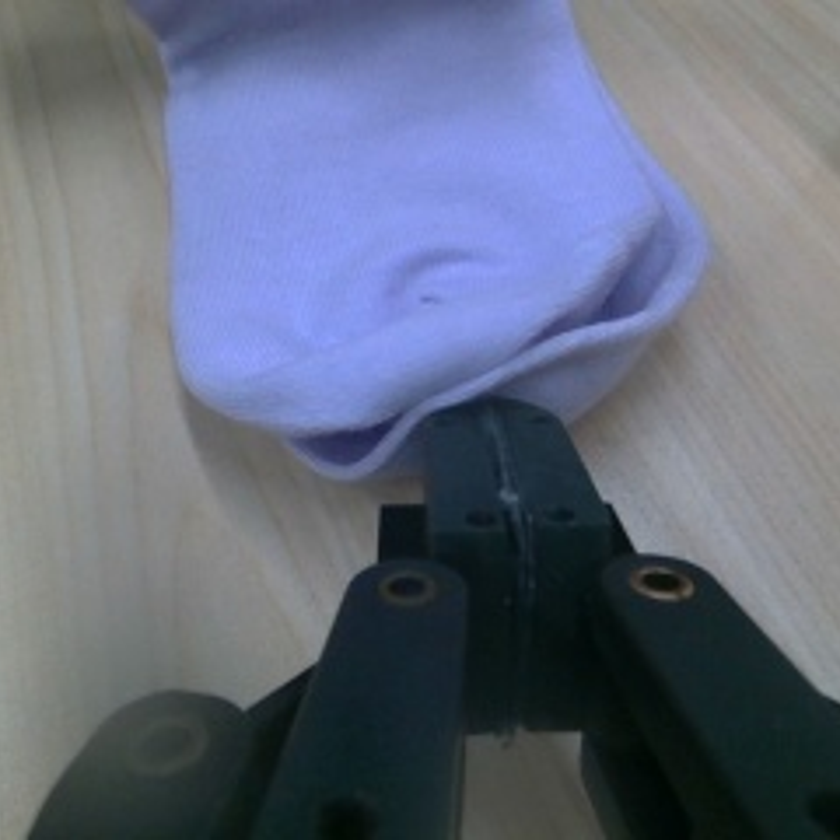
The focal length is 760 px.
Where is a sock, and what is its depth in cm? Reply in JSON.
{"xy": [442, 243], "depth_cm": 12.1}
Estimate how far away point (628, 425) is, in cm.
12.0
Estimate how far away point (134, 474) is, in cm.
12.1
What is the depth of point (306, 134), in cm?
14.2
